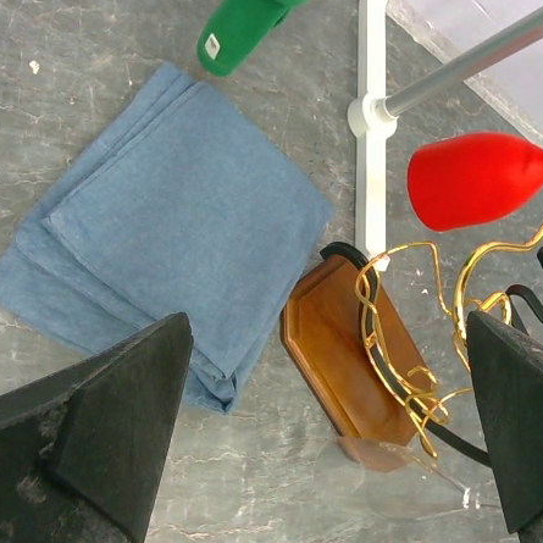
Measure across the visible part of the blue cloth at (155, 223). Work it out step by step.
True span: about 20.7 cm
Edge pixels: (62, 175), (289, 293)
Apparent span = sqrt((289 - 62)^2 + (293 - 175)^2) = 256 px
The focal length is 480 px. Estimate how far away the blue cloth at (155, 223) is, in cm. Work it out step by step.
Depth = focal length * true span / apparent span = 480 * 20.7 / 256 = 38.8 cm
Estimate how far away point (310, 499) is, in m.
0.441
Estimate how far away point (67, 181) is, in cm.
35.2
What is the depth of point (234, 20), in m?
0.321
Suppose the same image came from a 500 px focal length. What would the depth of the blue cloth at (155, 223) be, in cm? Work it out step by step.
Depth = focal length * true span / apparent span = 500 * 20.7 / 256 = 40.4 cm
